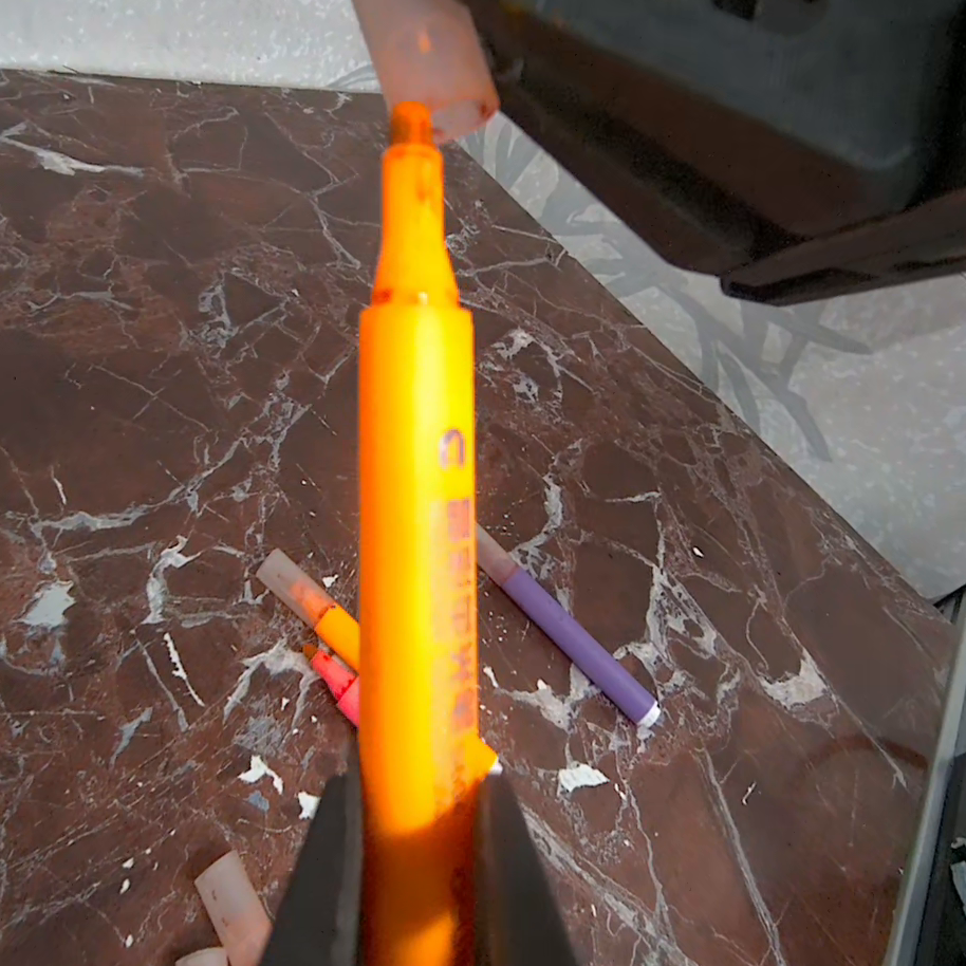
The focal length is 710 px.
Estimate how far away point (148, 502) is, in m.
0.328
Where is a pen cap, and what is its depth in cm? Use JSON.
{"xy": [416, 24], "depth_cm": 9.7}
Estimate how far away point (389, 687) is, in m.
0.080
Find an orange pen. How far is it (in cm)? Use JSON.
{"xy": [416, 390], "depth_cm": 8.5}
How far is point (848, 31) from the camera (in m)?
0.082
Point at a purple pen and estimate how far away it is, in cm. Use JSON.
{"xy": [607, 663], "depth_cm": 36.7}
